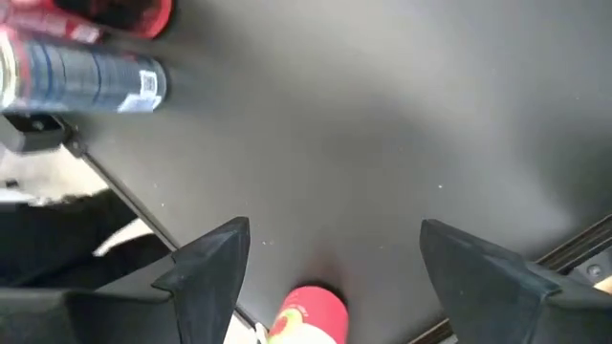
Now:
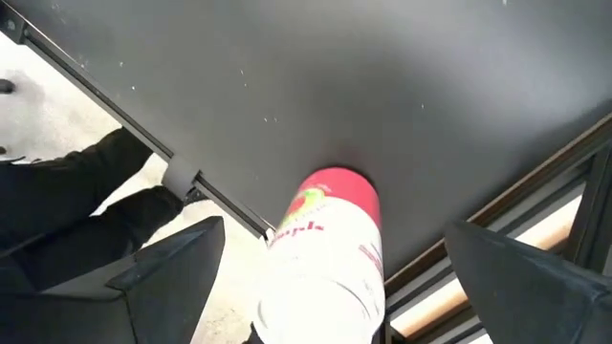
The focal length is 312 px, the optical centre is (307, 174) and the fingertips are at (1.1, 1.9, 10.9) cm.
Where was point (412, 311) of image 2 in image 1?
out of view
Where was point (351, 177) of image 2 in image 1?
[326, 299]
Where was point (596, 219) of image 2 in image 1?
out of view
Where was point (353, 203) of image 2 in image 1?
[325, 332]
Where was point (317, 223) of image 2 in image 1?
out of view
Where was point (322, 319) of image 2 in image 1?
out of view
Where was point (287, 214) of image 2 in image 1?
[271, 334]
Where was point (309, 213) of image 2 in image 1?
[289, 339]
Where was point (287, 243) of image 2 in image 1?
out of view
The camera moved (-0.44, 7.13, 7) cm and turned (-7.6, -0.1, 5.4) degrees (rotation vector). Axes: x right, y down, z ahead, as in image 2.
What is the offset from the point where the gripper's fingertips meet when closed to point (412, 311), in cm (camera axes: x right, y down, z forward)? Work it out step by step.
Same point in image 1: out of view, so can't triangulate
Depth ≈ 27.5 cm
Right of the camera ≈ 9.4 cm
Down from the camera ≈ 12.2 cm
Offset = (right, down, depth) - fingertips = (9.4, 12.2, 27.5) - (1.1, 1.9, 10.9) = (8.3, 10.3, 16.6) cm
Between the fingers? no
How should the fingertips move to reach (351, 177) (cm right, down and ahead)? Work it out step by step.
Same point in image 1: (326, 299)
Lens distortion: small
Corrected for the turn = (326, 299) rotated by (7.6, 0.1, -5.4) degrees = (335, 251)
Parallax in y = 251 - 177 = 74 px
Pixels from centre = 251 - 174 = 77 px
Depth = (focal length · move down - pixels from centre · move ahead) / parallax = (312 · 7.13 - 77 · 7) / 74 = (2224.56 - 539) / 74 = 1685.56 / 74 = 22.8 cm
Right of the camera = (x - centre x) · depth / focal length = (351 - 307) · 22.8 / 312 = 3.2 cm
Down from the camera = (y - centre y) · depth / focal length = (177 - 174) · 22.8 / 312 = 0.2 cm
Offset = (right, down, depth) - fingertips = (3.2, 0.2, 22.8) - (1.1, 1.9, 10.9) = (2.1, -1.7, 11.9) cm
Between the fingers? no
